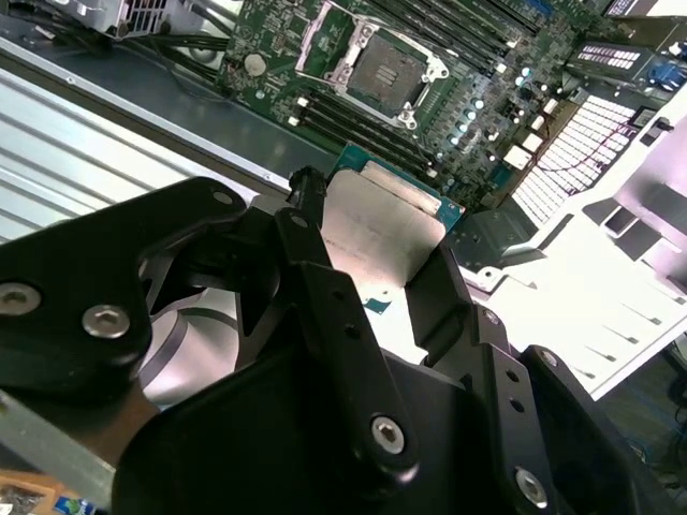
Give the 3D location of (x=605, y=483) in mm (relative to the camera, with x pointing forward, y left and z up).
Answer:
(86, -54, -47)

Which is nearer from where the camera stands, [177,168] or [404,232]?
[404,232]

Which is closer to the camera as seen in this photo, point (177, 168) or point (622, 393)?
point (177, 168)

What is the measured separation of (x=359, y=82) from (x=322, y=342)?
0.377 m

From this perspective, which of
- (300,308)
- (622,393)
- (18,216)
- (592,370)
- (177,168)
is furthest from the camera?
(622,393)

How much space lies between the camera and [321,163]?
40.8 cm

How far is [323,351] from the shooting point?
0.074 m

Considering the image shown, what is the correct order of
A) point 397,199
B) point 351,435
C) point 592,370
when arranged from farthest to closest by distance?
point 592,370 > point 397,199 > point 351,435

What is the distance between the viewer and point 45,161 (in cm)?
47.5

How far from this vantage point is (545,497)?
0.223ft

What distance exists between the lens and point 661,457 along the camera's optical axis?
2099 millimetres

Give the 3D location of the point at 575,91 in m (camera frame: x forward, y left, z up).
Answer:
(0.388, -0.215, 0.150)

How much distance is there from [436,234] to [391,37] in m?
0.307

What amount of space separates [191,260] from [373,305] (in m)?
0.080

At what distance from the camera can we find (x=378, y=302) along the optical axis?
0.535 ft

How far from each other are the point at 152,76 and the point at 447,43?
0.266 m

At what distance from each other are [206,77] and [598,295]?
0.542 m

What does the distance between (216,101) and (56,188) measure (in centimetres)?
24.3

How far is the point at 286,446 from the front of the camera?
0.212ft

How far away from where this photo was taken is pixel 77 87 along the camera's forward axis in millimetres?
272

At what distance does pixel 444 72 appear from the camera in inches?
15.77

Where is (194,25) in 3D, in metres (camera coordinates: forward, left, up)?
(0.400, 0.140, 0.217)

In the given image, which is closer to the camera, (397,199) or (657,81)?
(397,199)
